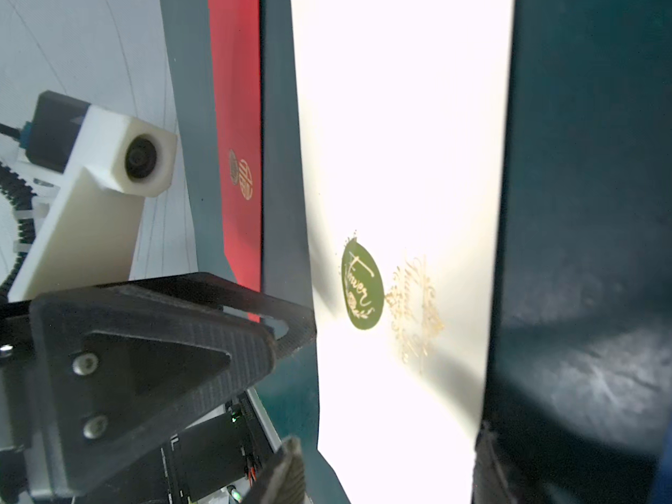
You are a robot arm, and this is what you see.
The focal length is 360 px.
As seen in the photo, from the gripper the gold emblem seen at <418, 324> is off to the right.
Shifting the gold emblem seen at <418, 324> onto where the round dark-green seal seen at <361, 276> is means going, along the camera's axes, 0.019 m left, 0.013 m up and 0.024 m forward.
